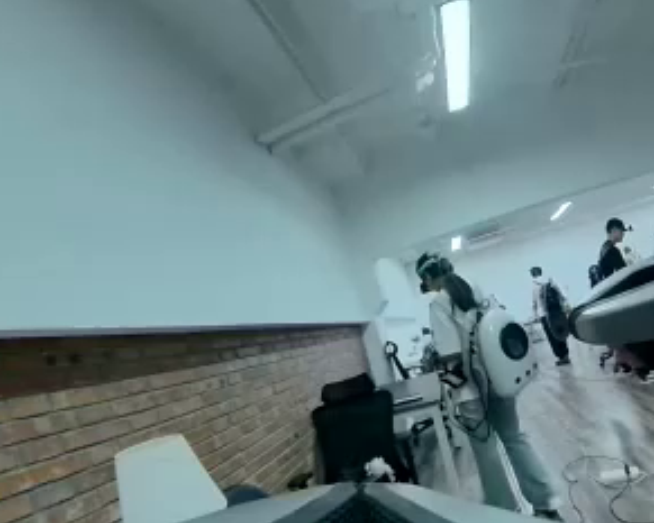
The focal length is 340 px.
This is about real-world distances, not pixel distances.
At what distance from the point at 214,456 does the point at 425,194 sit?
3292 mm

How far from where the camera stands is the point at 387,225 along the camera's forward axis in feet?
12.235

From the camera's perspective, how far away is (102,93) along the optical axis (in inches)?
43.31

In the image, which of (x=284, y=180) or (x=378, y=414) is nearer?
(x=378, y=414)

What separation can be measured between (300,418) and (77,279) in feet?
4.763

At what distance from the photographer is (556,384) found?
3.416 m

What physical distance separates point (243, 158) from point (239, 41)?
750 mm

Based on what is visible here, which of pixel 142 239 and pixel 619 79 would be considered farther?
pixel 619 79

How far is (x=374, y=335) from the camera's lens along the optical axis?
11.625 ft

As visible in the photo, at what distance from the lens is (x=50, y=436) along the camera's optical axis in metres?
0.682

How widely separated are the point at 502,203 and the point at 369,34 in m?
2.198

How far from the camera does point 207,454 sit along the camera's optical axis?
114.3 centimetres

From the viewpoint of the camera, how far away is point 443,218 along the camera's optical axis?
3.575m

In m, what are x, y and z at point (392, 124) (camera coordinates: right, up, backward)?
(0.618, 1.354, -3.242)

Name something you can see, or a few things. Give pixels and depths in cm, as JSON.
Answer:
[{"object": "shade", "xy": [167, 481], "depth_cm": 51.9}]

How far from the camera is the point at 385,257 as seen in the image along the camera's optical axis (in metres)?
3.704

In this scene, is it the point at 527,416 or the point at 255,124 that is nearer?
the point at 255,124

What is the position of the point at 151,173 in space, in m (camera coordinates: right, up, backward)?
(-0.672, 0.352, -1.251)
